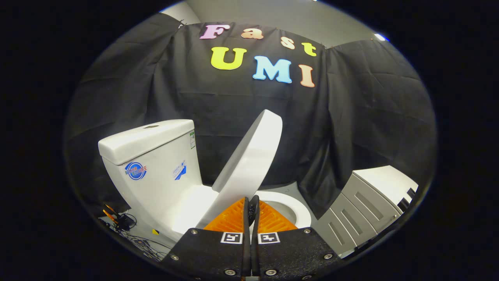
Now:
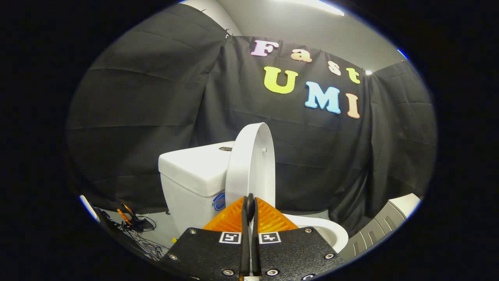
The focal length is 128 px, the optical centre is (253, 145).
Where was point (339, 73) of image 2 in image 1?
[292, 47]
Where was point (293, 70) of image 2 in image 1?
[241, 47]
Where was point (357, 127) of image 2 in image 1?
[313, 96]
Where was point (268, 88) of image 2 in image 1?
[215, 66]
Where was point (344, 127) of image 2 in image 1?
[296, 96]
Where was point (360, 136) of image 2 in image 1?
[317, 104]
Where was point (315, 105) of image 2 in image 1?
[264, 77]
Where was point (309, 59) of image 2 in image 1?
[261, 36]
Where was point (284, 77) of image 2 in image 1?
[232, 54]
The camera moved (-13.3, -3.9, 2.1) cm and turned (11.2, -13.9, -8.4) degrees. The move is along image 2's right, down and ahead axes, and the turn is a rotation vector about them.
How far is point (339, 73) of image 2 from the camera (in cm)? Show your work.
Same point in image 1: (292, 47)
Lens distortion: too large to triangulate
Depth: about 95.1 cm
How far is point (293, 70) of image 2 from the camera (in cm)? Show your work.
Same point in image 1: (241, 47)
Lens distortion: too large to triangulate
Depth: about 101.2 cm
